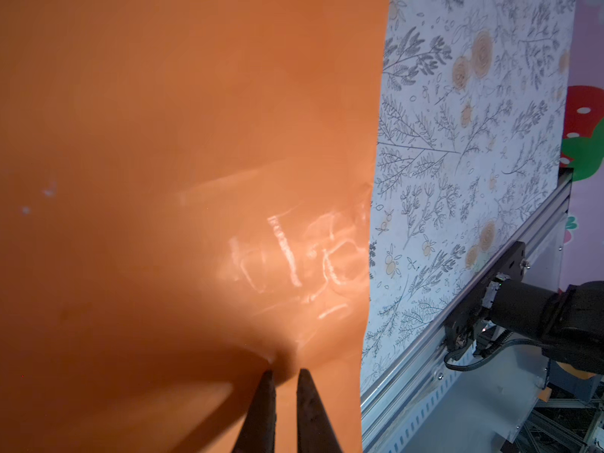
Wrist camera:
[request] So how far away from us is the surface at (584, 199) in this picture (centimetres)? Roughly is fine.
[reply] ~49 centimetres
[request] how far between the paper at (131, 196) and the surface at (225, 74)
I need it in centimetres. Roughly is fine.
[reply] ~3 centimetres
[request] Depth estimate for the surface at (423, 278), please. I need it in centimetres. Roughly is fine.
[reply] ~28 centimetres
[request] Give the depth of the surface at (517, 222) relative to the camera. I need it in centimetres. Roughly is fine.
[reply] ~39 centimetres
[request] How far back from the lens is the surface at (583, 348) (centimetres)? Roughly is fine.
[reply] ~27 centimetres
